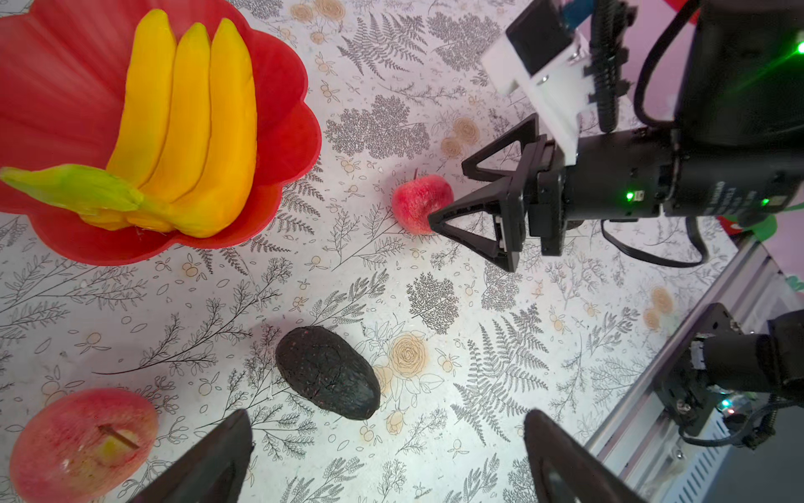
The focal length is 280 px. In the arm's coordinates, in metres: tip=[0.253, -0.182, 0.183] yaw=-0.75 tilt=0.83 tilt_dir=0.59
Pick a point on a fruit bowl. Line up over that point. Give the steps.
Fruit bowl: at (65, 46)
Spot straight below the gripper: (346, 395)
Gap right in the picture ≈ -0.247 m
Gap up in the picture ≈ 0.261 m
Picture right, in the arm's axes = (cos(yaw), sin(yaw)) = (cos(-0.75), sin(-0.75)) = (0.732, -0.682)
Picture up, in the arm's axes = (-sin(yaw), cos(yaw)) = (0.682, 0.732)
Move = gap right × picture right + gap up × picture up = -0.247 × (0.732, -0.682) + 0.261 × (0.682, 0.732) = (-0.003, 0.360) m
New position = tip + move = (0.253, -0.182) + (-0.003, 0.360) = (0.250, 0.178) m
Length of the move = √((-0.003)² + 0.360²) = 0.360 m
Lined up to begin with (within 0.02 m)? 0.360 ≥ 0.02, so no
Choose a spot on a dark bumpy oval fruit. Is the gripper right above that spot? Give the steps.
Dark bumpy oval fruit: at (325, 371)
Spot straight below the gripper: (346, 395)
Gap right in the picture ≈ -0.017 m
Gap up in the picture ≈ 0.015 m
Picture right, in the arm's axes = (cos(yaw), sin(yaw)) = (cos(-0.75), sin(-0.75)) = (0.732, -0.682)
Picture up, in the arm's axes = (-sin(yaw), cos(yaw)) = (0.682, 0.732)
Move = gap right × picture right + gap up × picture up = -0.017 × (0.732, -0.682) + 0.015 × (0.682, 0.732) = (-0.002, 0.023) m
New position = tip + move = (0.253, -0.182) + (-0.002, 0.023) = (0.251, -0.159) m
Length of the move = √((-0.002)² + 0.023²) = 0.023 m
Lined up (within 0.02 m)? 0.023 ≥ 0.02, so no
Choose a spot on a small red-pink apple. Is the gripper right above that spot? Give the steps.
Small red-pink apple: at (422, 196)
Spot straight below the gripper: (346, 395)
Gap right in the picture ≈ 0.065 m
Gap up in the picture ≈ 0.165 m
Picture right, in the arm's axes = (cos(yaw), sin(yaw)) = (cos(-0.75), sin(-0.75)) = (0.732, -0.682)
Picture up, in the arm's axes = (-sin(yaw), cos(yaw)) = (0.682, 0.732)
Move = gap right × picture right + gap up × picture up = 0.065 × (0.732, -0.682) + 0.165 × (0.682, 0.732) = (0.160, 0.076) m
New position = tip + move = (0.253, -0.182) + (0.160, 0.076) = (0.413, -0.106) m
Length of the move = √(0.160² + 0.076²) = 0.177 m
Lined up (within 0.02 m)? 0.177 ≥ 0.02, so no
